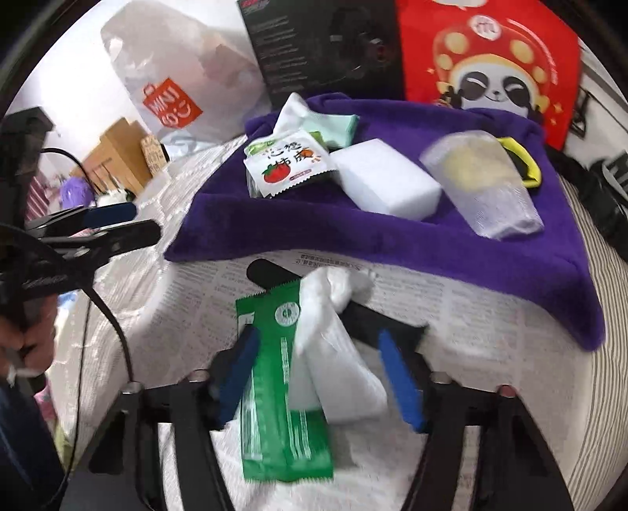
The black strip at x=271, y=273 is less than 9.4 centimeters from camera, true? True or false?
false
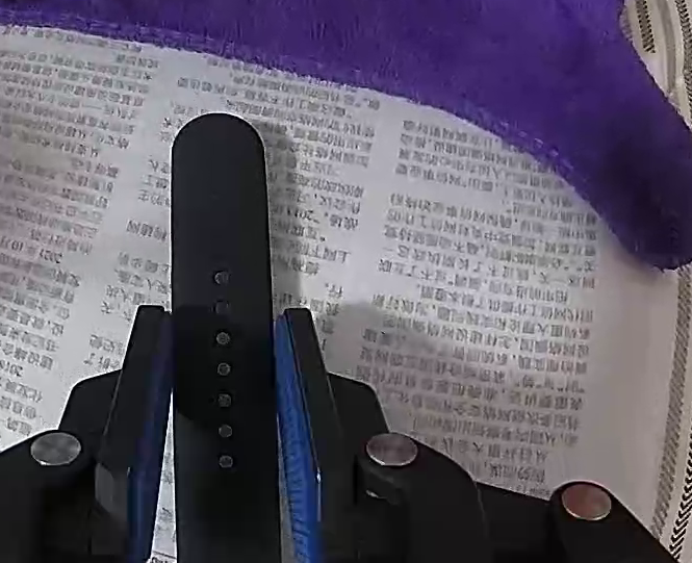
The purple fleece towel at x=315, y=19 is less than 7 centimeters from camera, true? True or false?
false
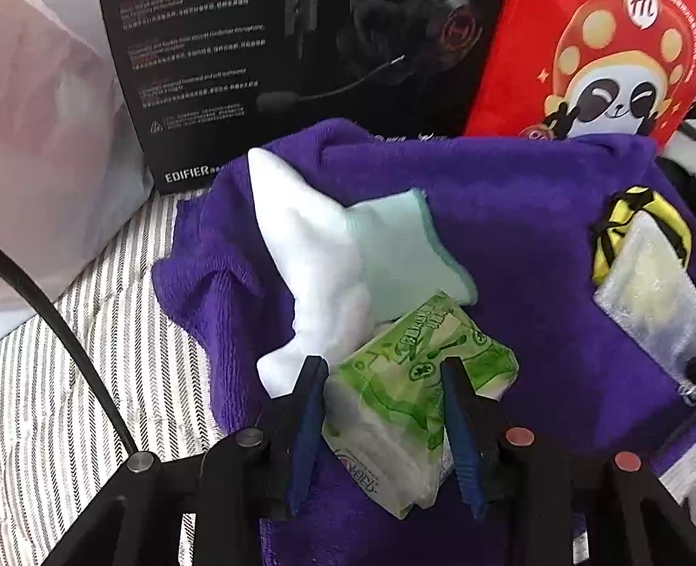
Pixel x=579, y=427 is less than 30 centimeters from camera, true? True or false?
true
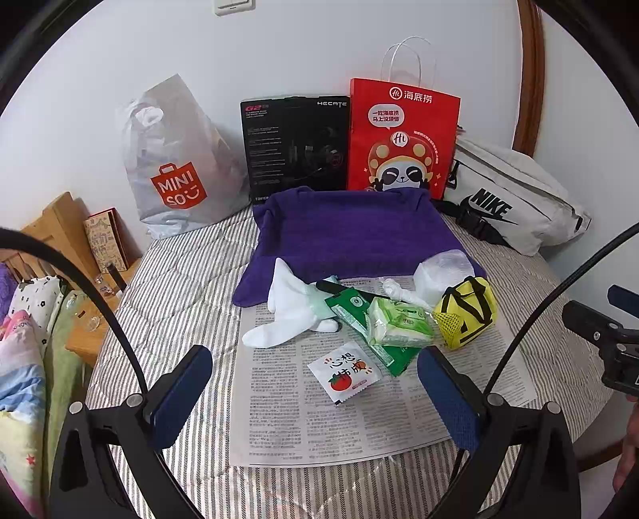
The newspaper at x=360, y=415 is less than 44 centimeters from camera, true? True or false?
true
